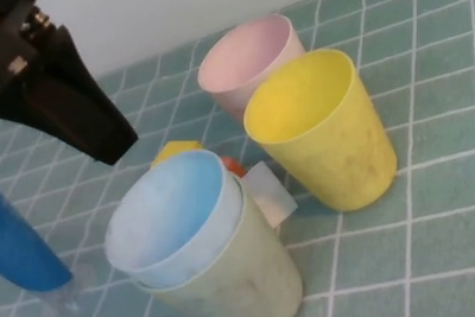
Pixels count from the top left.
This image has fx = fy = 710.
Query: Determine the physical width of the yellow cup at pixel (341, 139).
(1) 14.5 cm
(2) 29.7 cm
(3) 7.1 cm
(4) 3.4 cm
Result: (3) 7.1 cm
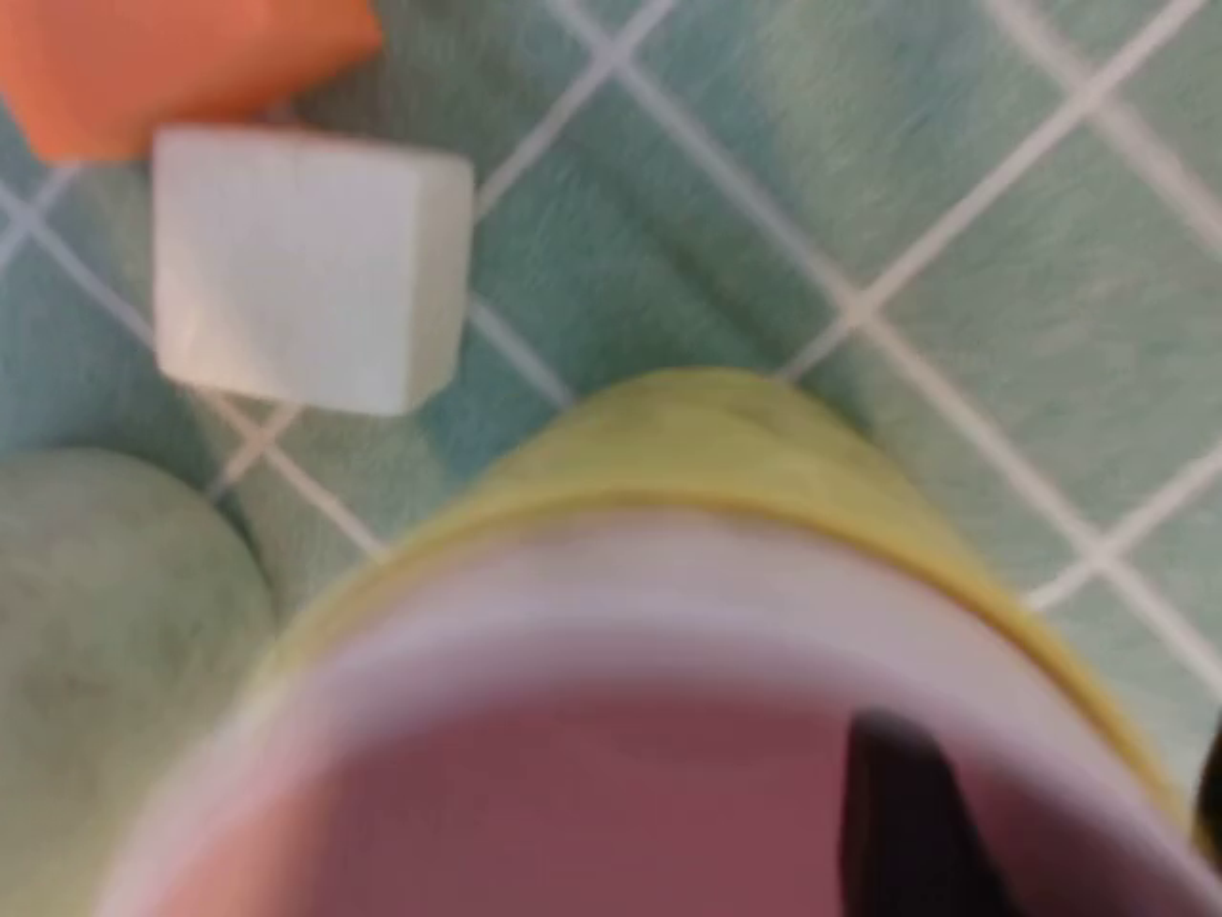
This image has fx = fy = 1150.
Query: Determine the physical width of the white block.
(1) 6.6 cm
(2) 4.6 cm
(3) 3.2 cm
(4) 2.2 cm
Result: (2) 4.6 cm
